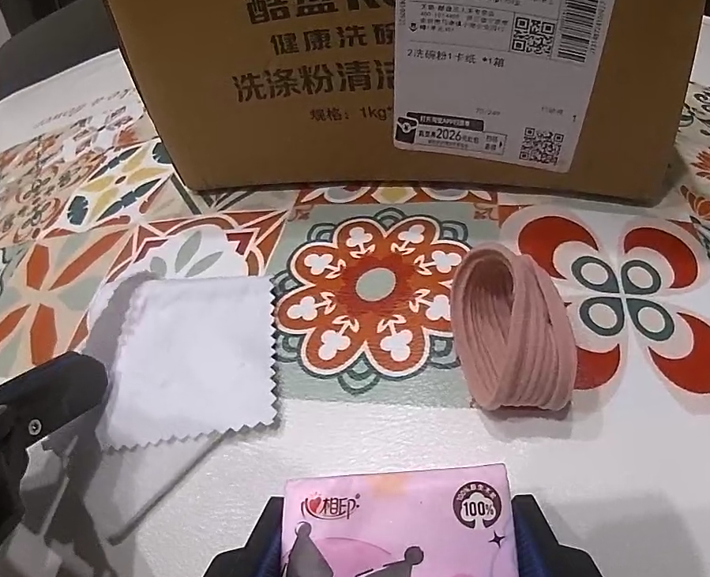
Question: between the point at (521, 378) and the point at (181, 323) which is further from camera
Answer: Looks like the point at (181, 323).

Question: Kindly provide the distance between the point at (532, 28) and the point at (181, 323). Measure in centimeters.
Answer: My estimate is 16.3cm.

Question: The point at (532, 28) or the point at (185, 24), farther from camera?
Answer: The point at (185, 24) is more distant.

